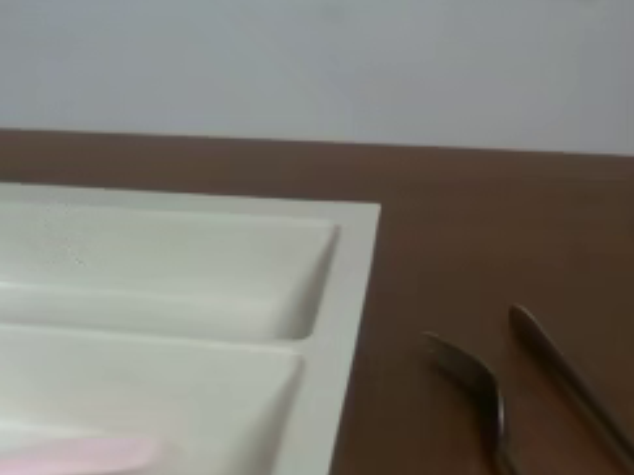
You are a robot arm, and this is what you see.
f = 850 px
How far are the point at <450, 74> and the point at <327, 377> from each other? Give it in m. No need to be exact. Approx. 0.33 m.
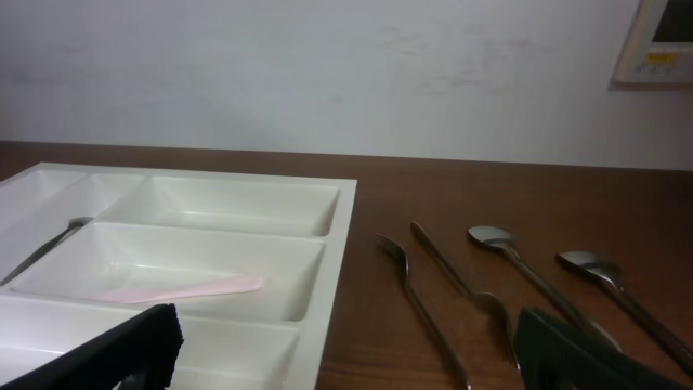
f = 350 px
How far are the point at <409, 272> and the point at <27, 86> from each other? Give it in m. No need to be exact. Approx. 0.75 m.
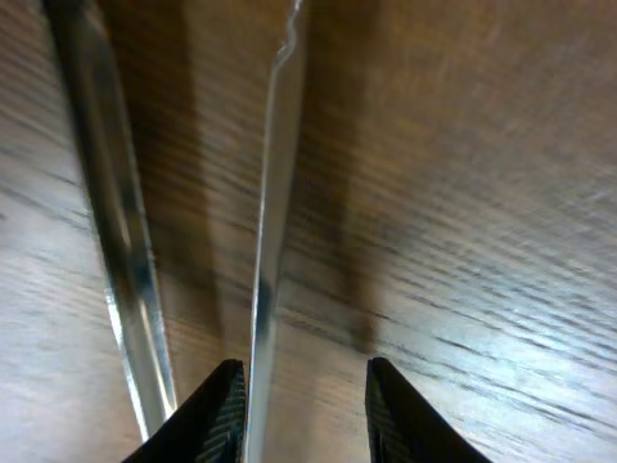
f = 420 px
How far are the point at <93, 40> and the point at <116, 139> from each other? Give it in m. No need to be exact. Approx. 0.02 m.
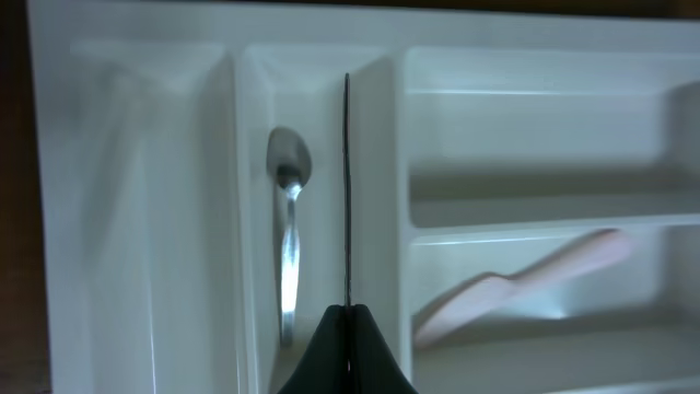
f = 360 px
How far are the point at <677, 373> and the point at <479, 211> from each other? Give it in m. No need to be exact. Approx. 0.16 m.
